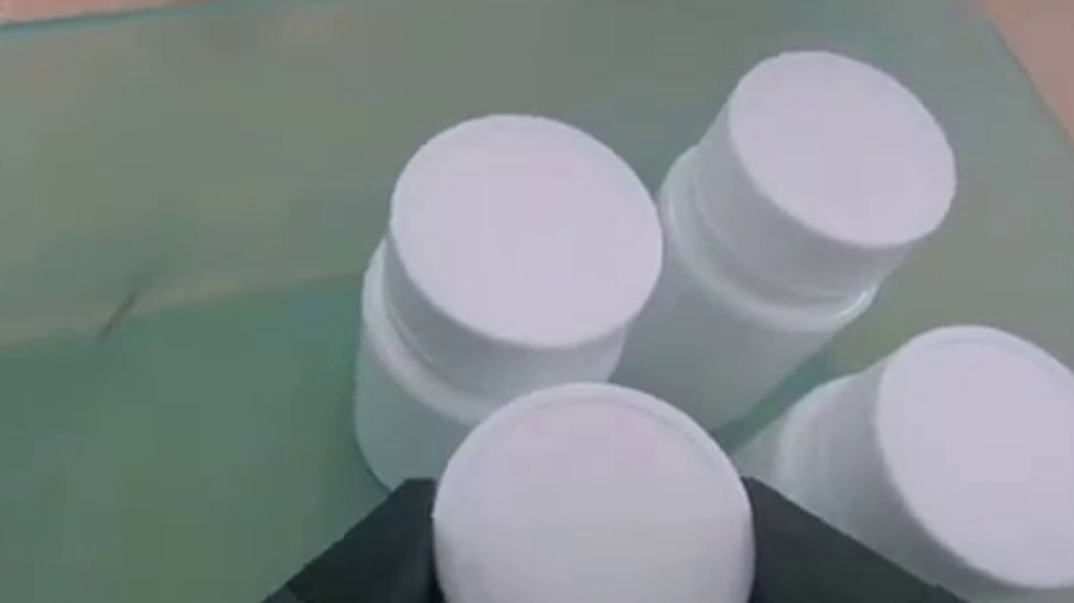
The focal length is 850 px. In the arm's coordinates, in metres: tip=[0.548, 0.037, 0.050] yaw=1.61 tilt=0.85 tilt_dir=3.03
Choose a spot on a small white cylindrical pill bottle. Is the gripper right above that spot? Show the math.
Small white cylindrical pill bottle: at (591, 555)
Spot straight below the gripper: (568, 549)
Gap right in the image ≈ -0.002 m
Gap up in the image ≈ -0.006 m
Image right, in the arm's axes = (cos(yaw), sin(yaw)) = (cos(1.61), sin(1.61)) = (-0.039, 0.999)
Image up, in the arm's axes = (-sin(yaw), cos(yaw)) = (-0.999, -0.039)
Move = gap right * image right + gap up * image up = -0.002 * (-0.039, 0.999) + (-0.006) * (-0.999, -0.039) = (0.006, -0.002) m
Goal = tip + move = (0.548, 0.037) + (0.006, -0.002) = (0.554, 0.035) m
Distance to move = sqrt(0.006^2 + (-0.002)^2) = 0.006 m
Lined up (within 0.02 m)? 0.006 < 0.02, so yes
